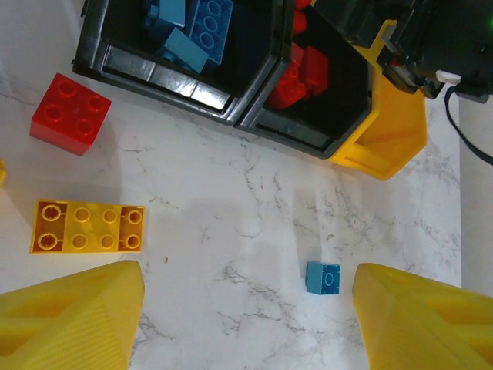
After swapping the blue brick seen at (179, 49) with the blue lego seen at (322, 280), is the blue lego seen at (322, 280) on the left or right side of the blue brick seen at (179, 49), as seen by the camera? Left.
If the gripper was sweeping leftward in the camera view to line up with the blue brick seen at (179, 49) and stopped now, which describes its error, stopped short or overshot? Stopped short.
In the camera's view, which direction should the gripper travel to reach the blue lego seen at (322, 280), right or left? Right.
